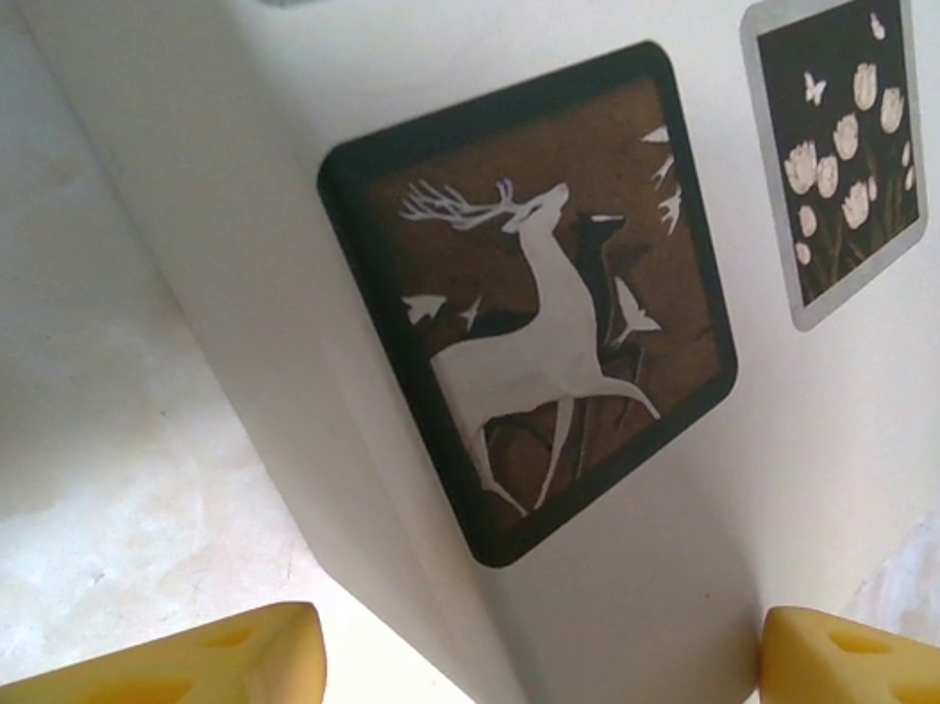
Operator: Rejecting the object shown lower in the frame, which of the white flower tile located at (840, 140) or the white deer tile located at (528, 301) would be chosen?
Robot: the white flower tile
Operator: If the white deer tile located at (528, 301) and the white flower tile located at (840, 140) were packed in a box in reverse order from how the photo shows them, which side would the white flower tile located at (840, 140) be on, right or left?
Robot: left
Operator: If someone said the white flower tile located at (840, 140) is to the right of the white deer tile located at (528, 301) in this photo, would they be wrong?
Robot: no
